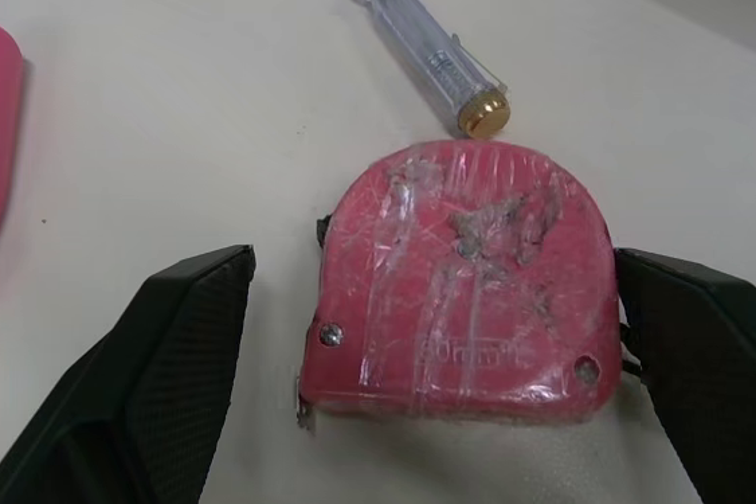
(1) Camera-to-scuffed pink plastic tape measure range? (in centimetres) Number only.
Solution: 9.3
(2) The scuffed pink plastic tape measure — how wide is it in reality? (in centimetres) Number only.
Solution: 5.1
